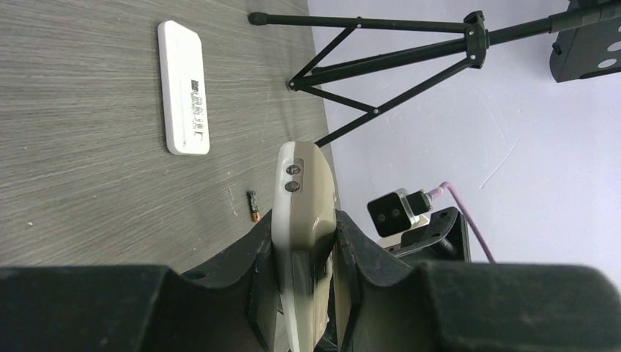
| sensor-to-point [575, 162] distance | 0.595 metres |
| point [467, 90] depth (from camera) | 0.627 metres |
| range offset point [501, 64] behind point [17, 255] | 0.396 metres |
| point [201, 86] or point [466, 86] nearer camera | point [201, 86] |
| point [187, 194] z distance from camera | 0.329 metres |
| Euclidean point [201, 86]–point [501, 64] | 0.558 metres |
